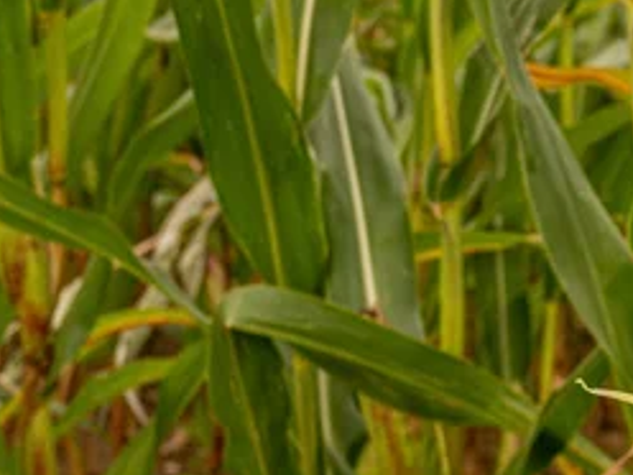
The green leaf @ x=376, y=358 is how far from the camera? Give it in m. Digits only. -> 1.93
How far off is the drooping leaf @ x=269, y=473 from whoever took this picture? Give it in m. Digits only. -> 2.01
Estimate how far from the lens the surface at x=417, y=473 is. Give it in m. Digits only. -> 2.06
